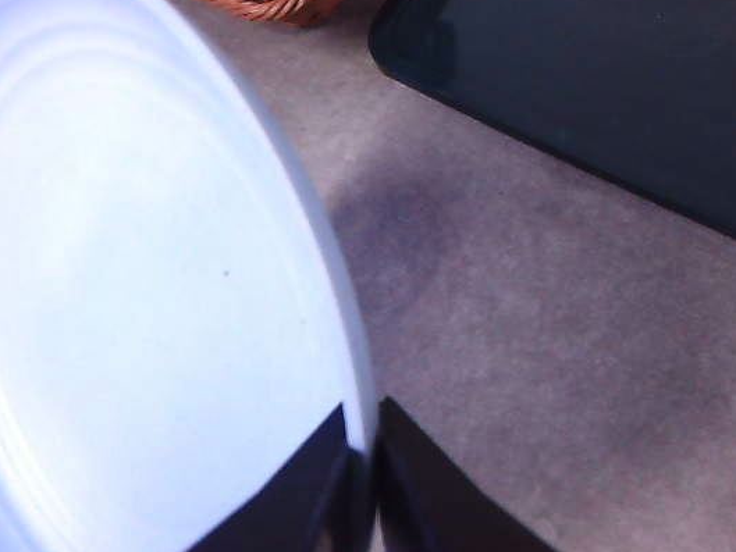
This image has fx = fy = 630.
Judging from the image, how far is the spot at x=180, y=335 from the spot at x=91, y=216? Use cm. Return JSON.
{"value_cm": 4.2}
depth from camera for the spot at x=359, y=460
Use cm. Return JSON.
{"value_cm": 10.3}
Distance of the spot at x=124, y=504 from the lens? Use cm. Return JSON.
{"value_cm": 17.9}
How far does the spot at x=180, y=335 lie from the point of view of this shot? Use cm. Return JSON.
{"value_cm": 15.9}
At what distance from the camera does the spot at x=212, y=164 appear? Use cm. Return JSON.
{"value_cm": 13.9}
